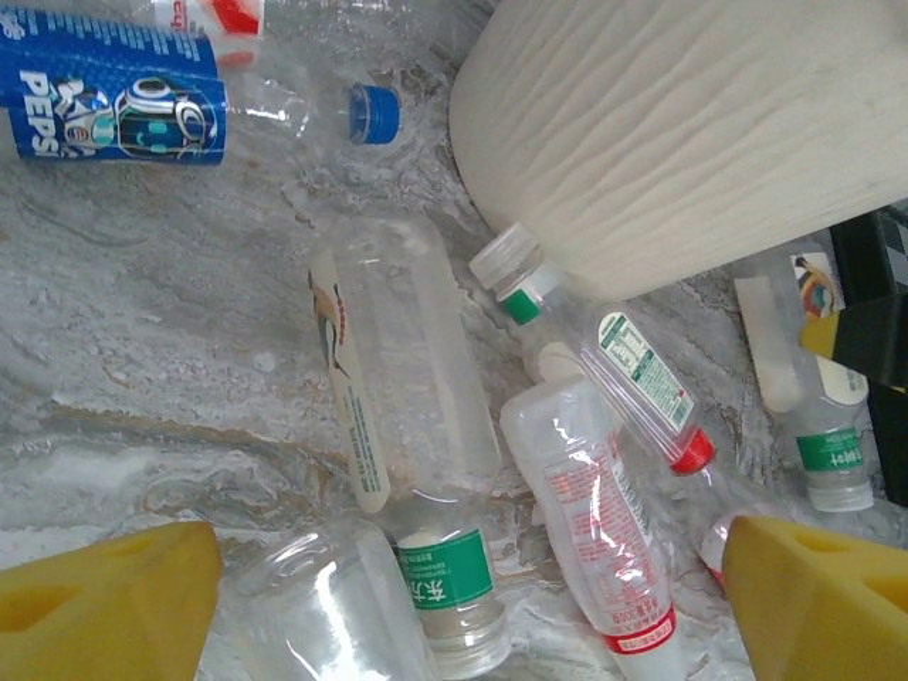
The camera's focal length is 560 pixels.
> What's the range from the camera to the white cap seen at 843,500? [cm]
The white cap seen at 843,500 sits about 41.6 cm away.
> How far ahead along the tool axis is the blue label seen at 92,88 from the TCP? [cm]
Around 16.4 cm forward.
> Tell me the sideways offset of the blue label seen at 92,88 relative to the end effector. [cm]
Roughly 14.6 cm left.
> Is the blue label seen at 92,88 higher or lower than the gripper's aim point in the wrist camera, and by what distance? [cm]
Moving 6.8 cm up aligns it.
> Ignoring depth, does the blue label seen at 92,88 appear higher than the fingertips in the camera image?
Yes.
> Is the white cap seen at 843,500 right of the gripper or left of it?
Looks like right.
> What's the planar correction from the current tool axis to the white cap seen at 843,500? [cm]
To line the gripper up with the white cap seen at 843,500 in its own frame, it should move 28.5 cm right and 21.6 cm down.
